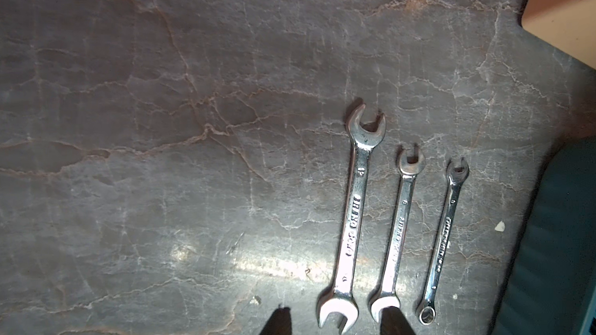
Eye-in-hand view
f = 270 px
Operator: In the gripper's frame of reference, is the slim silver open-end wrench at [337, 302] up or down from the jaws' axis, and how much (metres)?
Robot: You'd move 0.08 metres down.
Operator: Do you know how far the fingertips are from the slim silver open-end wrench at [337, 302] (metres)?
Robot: It's 0.10 metres.
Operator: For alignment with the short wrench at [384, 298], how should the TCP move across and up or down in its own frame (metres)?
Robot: It's 0.04 metres right and 0.08 metres down.
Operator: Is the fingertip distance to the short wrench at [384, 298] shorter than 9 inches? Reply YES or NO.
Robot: YES.
